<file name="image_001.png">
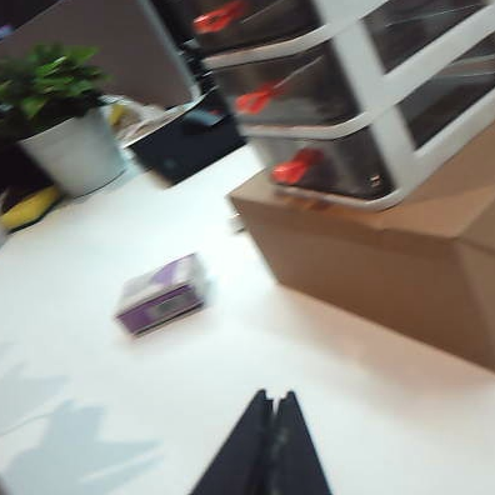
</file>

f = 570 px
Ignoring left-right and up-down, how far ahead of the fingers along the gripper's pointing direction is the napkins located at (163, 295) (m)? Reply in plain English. Approximately 0.308 meters.
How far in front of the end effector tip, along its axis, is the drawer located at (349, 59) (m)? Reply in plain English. About 0.227 meters.
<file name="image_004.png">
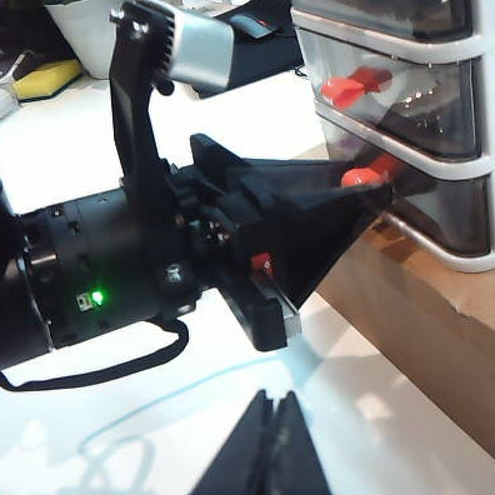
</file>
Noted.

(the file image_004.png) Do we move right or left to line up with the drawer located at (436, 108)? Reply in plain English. Confirmed: right.
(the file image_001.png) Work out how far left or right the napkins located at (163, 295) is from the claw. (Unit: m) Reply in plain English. That's 0.143 meters left.
